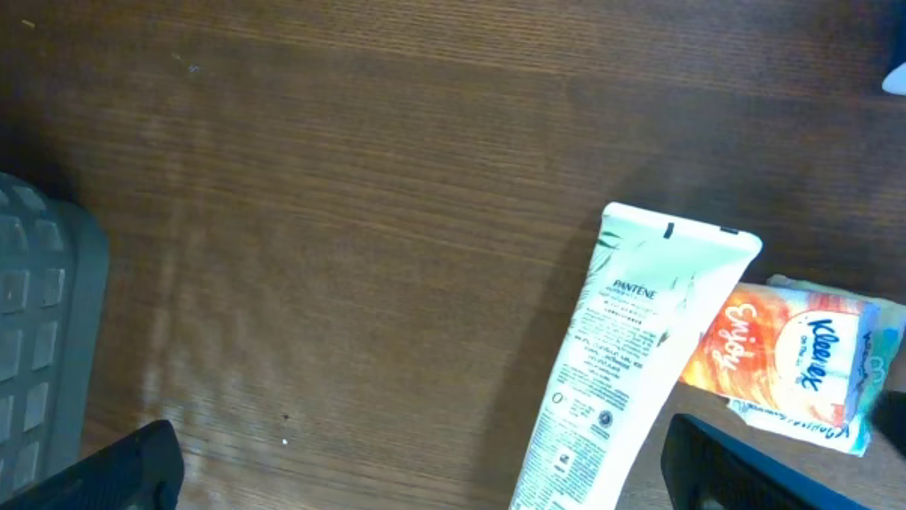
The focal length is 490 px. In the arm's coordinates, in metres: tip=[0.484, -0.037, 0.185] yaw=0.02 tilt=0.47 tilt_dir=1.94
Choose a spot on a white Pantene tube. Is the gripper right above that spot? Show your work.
White Pantene tube: at (670, 261)
Spot straight below the gripper: (480, 323)
Gap right in the picture ≈ 0.092 m
Gap up in the picture ≈ 0.037 m
Picture right, in the arm's axes = (cos(yaw), sin(yaw)) = (cos(0.02), sin(0.02)) = (1.000, 0.020)
Picture up, in the arm's axes = (-sin(yaw), cos(yaw)) = (-0.020, 1.000)
Move = gap right · picture right + gap up · picture up = 0.092 · (1.000, 0.020) + 0.037 · (-0.020, 1.000) = (0.091, 0.039) m
New position = tip + move = (0.484, -0.037) + (0.091, 0.039) = (0.575, 0.002) m
Distance to move = √(0.091² + 0.039²) = 0.099 m
Lined up (within 0.02 m)? 0.099 ≥ 0.02, so no
